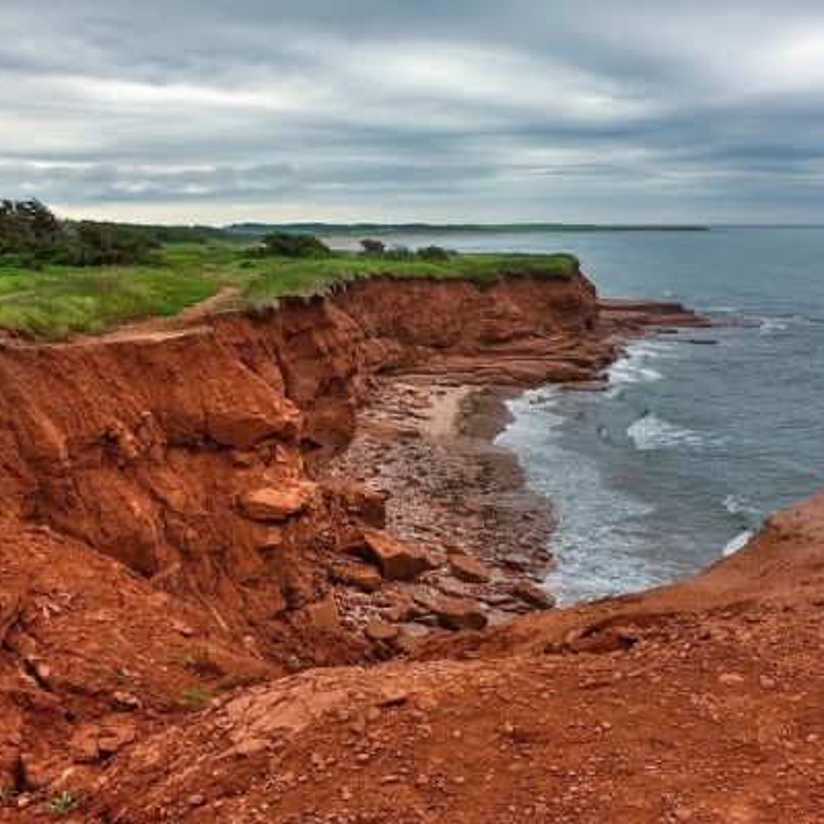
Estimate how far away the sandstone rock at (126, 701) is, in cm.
927.3
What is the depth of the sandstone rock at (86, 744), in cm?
843.8
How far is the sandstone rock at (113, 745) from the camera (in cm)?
853.1
